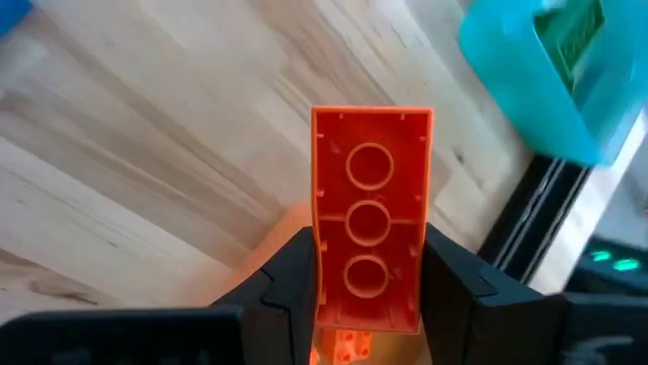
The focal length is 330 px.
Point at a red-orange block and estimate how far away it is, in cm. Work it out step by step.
Pixel: (372, 140)
Opposite edges: (372, 107), (372, 330)
Size in pixels = 330 - 107 = 223 px
Actual size ~ 6.0 cm
Distance = focal length * actual size / size in pixels = 330 * 6.0 / 223 = 8.9 cm
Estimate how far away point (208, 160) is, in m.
0.193
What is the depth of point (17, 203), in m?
0.154
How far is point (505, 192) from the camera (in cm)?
33.5
